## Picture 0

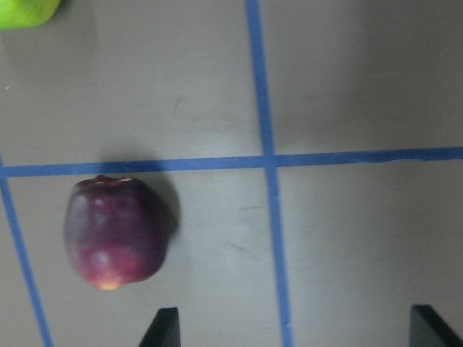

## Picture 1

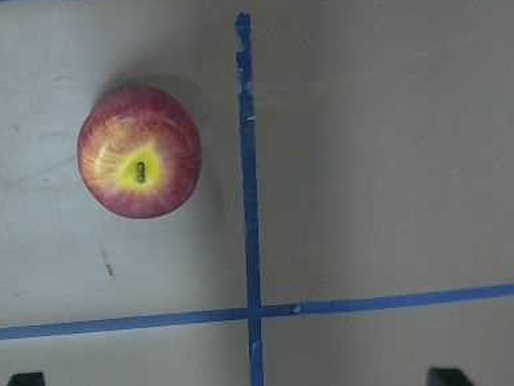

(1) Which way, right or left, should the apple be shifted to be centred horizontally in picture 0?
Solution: right
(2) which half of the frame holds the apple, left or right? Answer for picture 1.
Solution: left
